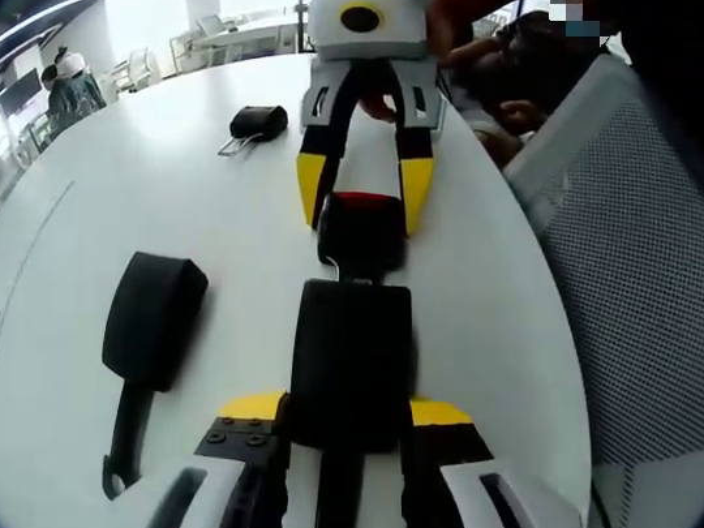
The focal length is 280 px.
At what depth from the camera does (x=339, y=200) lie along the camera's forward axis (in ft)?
0.520

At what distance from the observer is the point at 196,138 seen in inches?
10.04

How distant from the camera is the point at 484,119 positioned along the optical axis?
2.016 ft

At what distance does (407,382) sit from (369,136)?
23.1 cm

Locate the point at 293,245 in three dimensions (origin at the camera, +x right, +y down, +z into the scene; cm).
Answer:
(-3.7, -1.2, 17.2)

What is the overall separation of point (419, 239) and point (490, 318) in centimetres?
7.0

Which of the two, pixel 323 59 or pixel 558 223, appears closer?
pixel 323 59

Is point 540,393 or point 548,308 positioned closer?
point 540,393

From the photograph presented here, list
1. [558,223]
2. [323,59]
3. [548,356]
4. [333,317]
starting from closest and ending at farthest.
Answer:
[333,317]
[548,356]
[323,59]
[558,223]

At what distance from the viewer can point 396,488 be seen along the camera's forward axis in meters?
0.097

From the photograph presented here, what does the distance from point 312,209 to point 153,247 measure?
0.126 meters

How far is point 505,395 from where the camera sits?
0.122 m

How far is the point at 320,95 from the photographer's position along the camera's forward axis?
0.173m

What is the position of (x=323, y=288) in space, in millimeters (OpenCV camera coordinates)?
(-12, 11, 119)

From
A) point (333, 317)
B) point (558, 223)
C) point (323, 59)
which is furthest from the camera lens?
point (558, 223)

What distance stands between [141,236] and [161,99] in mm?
408

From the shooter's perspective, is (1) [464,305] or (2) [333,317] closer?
(2) [333,317]

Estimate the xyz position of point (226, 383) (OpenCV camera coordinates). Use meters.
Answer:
(-0.064, 0.062, 0.122)

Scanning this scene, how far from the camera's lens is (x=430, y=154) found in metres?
0.159

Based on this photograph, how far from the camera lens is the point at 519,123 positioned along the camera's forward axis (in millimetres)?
481

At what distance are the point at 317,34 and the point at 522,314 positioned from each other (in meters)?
0.229

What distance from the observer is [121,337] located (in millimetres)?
103

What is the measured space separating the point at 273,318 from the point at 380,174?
142 millimetres
